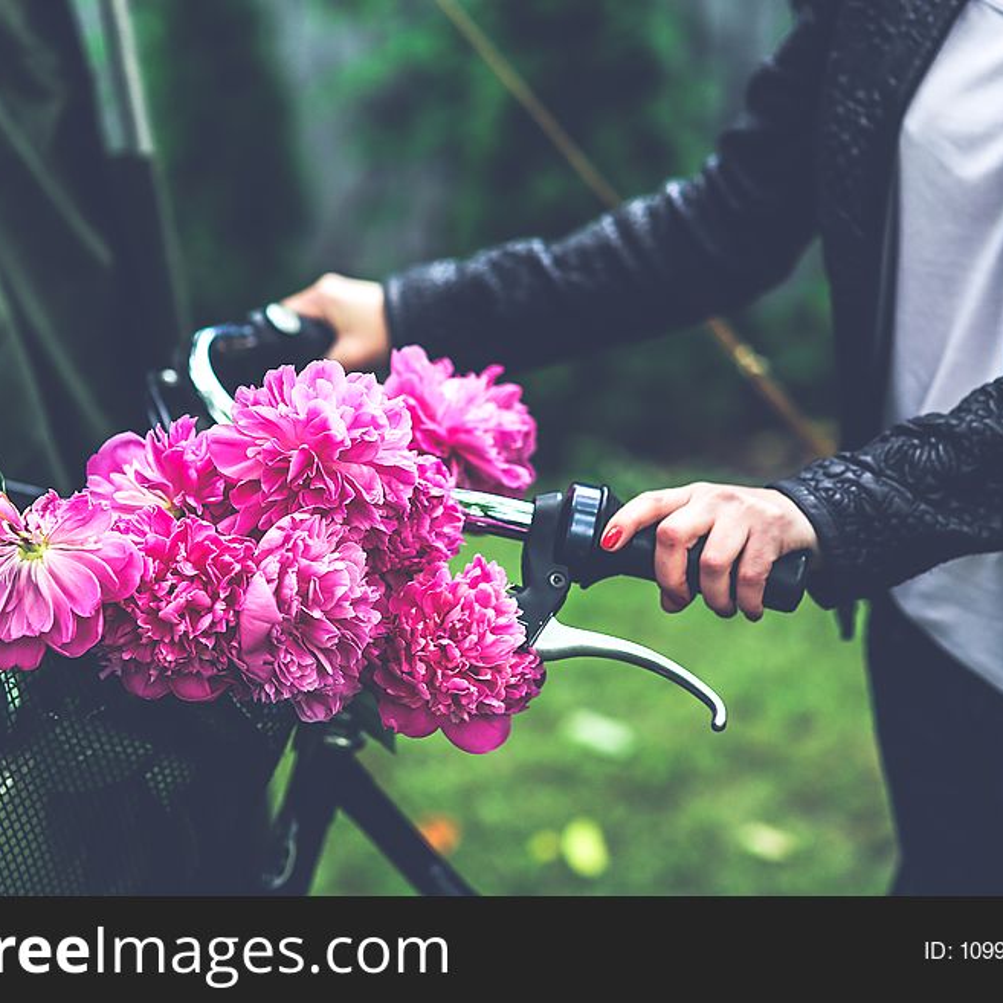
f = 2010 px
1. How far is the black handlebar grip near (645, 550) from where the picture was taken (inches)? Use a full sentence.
In camera coordinates, the black handlebar grip near (645, 550) has a depth of 42.2 inches.
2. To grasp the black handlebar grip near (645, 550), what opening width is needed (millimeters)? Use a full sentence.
The breadth of the black handlebar grip near (645, 550) is about 28 millimeters.
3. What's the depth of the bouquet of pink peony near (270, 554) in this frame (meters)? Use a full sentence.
The range from the camera to the bouquet of pink peony near (270, 554) is 0.986 meters.
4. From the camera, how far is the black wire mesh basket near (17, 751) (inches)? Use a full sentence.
In this image, the depth of the black wire mesh basket near (17, 751) is roughly 40.8 inches.
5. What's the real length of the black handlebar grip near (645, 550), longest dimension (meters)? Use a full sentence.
At full length, the black handlebar grip near (645, 550) measures close to 0.126 meters.
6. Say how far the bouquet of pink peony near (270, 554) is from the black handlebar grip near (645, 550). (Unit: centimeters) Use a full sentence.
The 3D distance between the bouquet of pink peony near (270, 554) and the black handlebar grip near (645, 550) comes to 21.1 centimeters.
